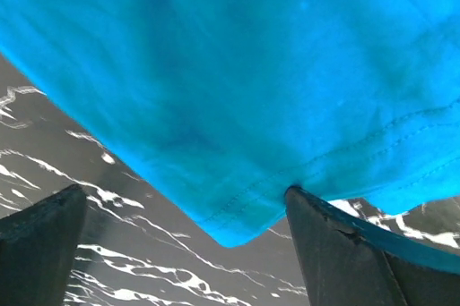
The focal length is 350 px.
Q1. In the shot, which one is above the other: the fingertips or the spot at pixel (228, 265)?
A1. the fingertips

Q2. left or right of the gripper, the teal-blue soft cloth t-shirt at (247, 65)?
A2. right

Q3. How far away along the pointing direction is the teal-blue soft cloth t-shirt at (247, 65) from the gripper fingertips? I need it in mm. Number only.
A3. 8

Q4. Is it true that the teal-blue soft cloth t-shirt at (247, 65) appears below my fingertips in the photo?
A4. no

